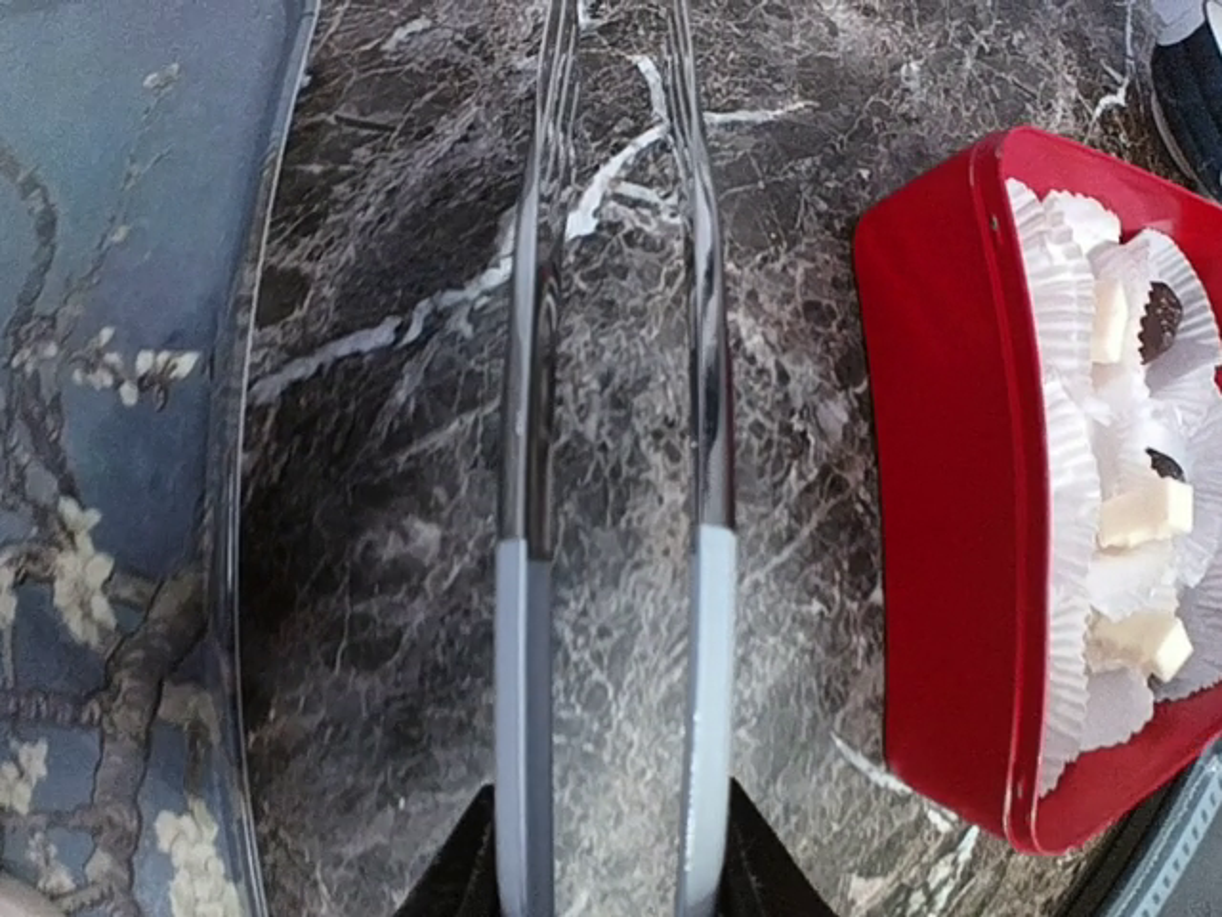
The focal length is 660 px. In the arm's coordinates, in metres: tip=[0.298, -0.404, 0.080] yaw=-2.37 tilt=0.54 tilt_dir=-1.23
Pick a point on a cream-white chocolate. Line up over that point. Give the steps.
Cream-white chocolate: at (1156, 511)
Going straight down, the gripper lands at: (549, 704)
Error right in the picture ≈ 0.193 m
Error up in the picture ≈ 0.039 m
Picture right, in the arm's axes = (cos(yaw), sin(yaw)) = (cos(-2.37), sin(-2.37)) = (-0.717, -0.697)
Picture up, in the arm's axes = (-sin(yaw), cos(yaw)) = (0.697, -0.717)
Move = error right · picture right + error up · picture up = 0.193 · (-0.717, -0.697) + 0.039 · (0.697, -0.717) = (-0.111, -0.162) m
Target = tip + move = (0.298, -0.404) + (-0.111, -0.162) = (0.187, -0.566) m
Length of the move = √((-0.111)² + (-0.162)²) = 0.196 m
Lined up before moving (within 0.02 m)? 0.196 ≥ 0.02, so no
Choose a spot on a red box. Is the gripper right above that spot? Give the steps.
Red box: at (936, 249)
Going straight down, the gripper lands at: (549, 704)
Error right in the picture ≈ 0.088 m
Error up in the picture ≈ 0.107 m
Picture right, in the arm's axes = (cos(yaw), sin(yaw)) = (cos(-2.37), sin(-2.37)) = (-0.717, -0.697)
Picture up, in the arm's axes = (-sin(yaw), cos(yaw)) = (0.697, -0.717)
Move = error right · picture right + error up · picture up = 0.088 · (-0.717, -0.697) + 0.107 · (0.697, -0.717) = (0.011, -0.138) m
Target = tip + move = (0.298, -0.404) + (0.011, -0.138) = (0.309, -0.542) m
Length of the move = √(0.011² + (-0.138)²) = 0.138 m
Lined up (within 0.02 m)? 0.138 ≥ 0.02, so no
